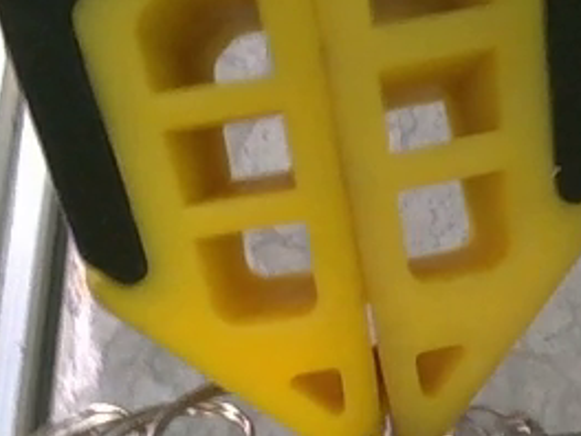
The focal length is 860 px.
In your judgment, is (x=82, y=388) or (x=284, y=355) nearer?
(x=284, y=355)

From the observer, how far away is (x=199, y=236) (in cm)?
8.0

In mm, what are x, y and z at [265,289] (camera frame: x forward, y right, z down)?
(89, -2, 7)

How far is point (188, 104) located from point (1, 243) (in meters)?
0.210

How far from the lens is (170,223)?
0.080 metres

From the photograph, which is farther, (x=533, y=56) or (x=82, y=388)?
(x=82, y=388)

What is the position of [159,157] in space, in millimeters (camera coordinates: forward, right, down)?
(77, -11, -5)

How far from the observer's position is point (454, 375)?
0.087m

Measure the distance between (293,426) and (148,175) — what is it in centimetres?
3.1

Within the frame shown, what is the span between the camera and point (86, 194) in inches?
3.11

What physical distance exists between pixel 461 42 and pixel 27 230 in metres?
0.219

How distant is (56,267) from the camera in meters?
0.266

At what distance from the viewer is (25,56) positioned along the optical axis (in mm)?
74

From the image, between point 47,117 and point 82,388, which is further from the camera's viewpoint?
point 82,388

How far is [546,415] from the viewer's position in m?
0.241

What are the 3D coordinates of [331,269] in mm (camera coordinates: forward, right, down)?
(82, 4, 5)

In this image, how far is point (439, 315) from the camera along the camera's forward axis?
0.276 feet

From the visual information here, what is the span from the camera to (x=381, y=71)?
0.242ft

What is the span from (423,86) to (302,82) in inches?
0.50

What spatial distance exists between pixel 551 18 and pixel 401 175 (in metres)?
0.019
